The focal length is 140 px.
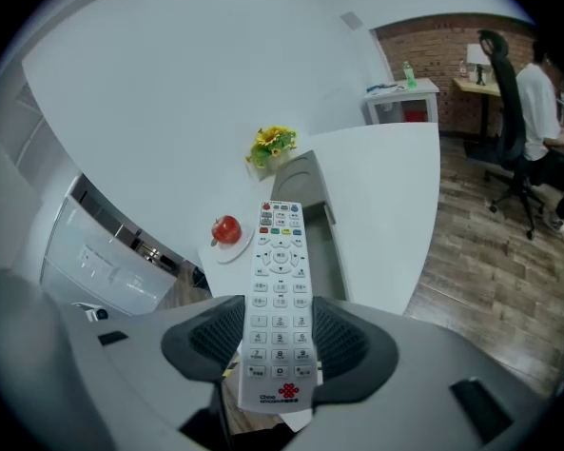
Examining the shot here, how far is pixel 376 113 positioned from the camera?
896 mm

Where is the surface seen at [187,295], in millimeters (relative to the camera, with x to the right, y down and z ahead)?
(-1336, 994, 1702)

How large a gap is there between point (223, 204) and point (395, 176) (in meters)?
0.564

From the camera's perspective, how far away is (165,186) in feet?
1.330

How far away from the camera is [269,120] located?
1.844 ft

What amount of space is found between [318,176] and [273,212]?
18.6cm

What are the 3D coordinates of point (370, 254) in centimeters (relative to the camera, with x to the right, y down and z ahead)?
(13.2, 4.3, 19.4)

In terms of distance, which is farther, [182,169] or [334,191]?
[182,169]

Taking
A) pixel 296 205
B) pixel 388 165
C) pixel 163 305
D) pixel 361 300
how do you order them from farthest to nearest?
pixel 163 305
pixel 388 165
pixel 361 300
pixel 296 205

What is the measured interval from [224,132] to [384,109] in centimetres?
133.8

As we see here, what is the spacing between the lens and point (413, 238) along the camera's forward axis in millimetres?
171

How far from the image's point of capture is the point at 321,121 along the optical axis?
74.2 cm

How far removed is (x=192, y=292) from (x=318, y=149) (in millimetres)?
2182

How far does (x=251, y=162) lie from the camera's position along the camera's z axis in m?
0.569

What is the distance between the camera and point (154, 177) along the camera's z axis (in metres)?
0.375

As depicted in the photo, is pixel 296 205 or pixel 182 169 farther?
pixel 182 169

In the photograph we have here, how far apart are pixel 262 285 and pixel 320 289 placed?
0.390 feet

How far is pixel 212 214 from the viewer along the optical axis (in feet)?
1.759

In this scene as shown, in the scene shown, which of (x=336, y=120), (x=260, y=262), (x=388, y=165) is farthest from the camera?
(x=336, y=120)

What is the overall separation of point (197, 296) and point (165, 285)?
115.3cm

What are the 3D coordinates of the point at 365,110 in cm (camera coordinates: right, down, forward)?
(76.5, -104.5, 100.5)

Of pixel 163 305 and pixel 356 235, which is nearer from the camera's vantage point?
pixel 356 235

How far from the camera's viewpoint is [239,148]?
1.728ft
